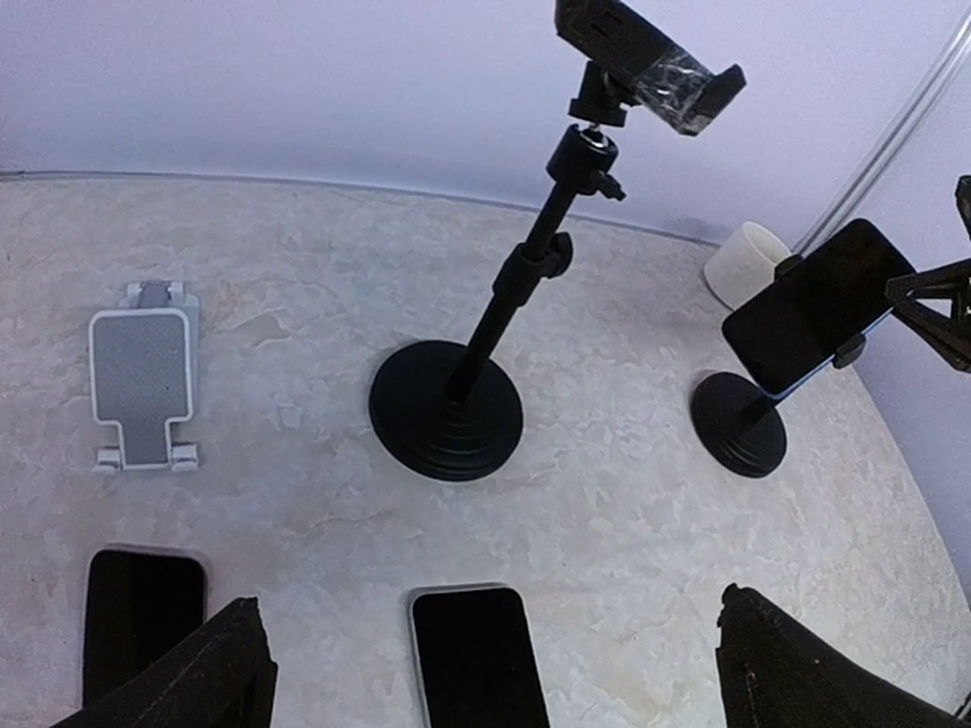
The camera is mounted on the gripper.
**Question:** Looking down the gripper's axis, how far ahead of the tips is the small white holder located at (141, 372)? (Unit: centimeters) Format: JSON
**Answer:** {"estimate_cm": 18.2}

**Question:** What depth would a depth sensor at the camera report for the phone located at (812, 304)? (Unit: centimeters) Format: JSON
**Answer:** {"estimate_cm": 33.0}

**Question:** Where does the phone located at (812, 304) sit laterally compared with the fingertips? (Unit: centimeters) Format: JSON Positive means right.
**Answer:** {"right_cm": 23.0}

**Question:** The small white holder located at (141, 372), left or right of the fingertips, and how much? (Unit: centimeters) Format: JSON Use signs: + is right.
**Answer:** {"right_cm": -20.5}

